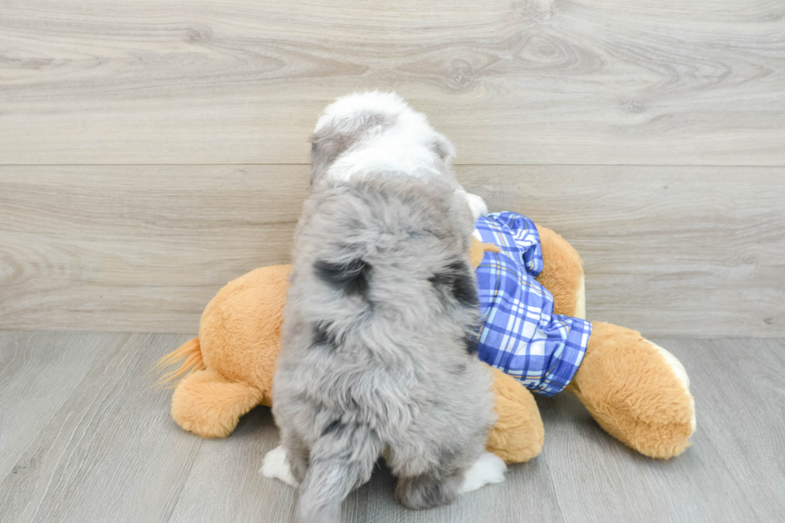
dist the white and blue checkered cloth at x=524, y=310 to the gray merle puppy at x=380, y=320? 6 inches
dist the spot at pixel x=613, y=309 to the spot at pixel x=491, y=350? 9 inches
dist the spot at pixel x=537, y=122 to the spot at pixel x=136, y=323? 18 inches
The spot at pixel x=613, y=309 nearer to the lens than the white and blue checkered cloth at x=524, y=310? no
I need to know if the gray merle puppy at x=380, y=320 is closer than 10 inches to the camera. no
For this image, determine the depth of the spot at pixel x=491, y=350. 23 inches
How much distance separates the camera from the spot at pixel x=136, y=323? 30 inches
What's the depth to the spot at pixel x=537, y=122? 26 inches
